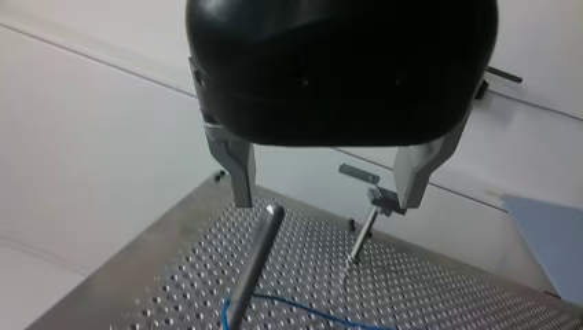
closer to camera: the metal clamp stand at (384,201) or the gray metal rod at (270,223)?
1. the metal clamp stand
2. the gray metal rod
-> 2
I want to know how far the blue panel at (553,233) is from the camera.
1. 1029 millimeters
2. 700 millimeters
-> 1
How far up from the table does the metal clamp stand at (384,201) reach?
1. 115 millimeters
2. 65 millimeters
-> 1
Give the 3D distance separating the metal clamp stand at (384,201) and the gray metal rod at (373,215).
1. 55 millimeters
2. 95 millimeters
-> 1
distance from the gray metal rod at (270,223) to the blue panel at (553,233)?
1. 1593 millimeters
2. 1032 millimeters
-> 2
